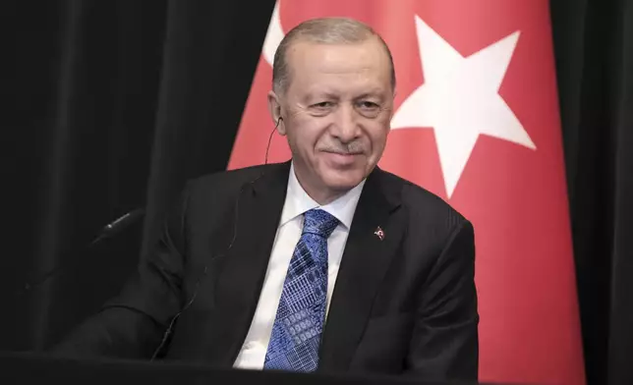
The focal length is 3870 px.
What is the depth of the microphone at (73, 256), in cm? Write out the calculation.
Opposite edges: (19, 293), (141, 207)
True size across the view ≈ 20.6 cm
Size in the image = √((141 − 19)² + (293 − 207)²) = 149 px
Depth = focal length × true size / size in the image = 3870 × 20.6 / 149 = 535.0 cm
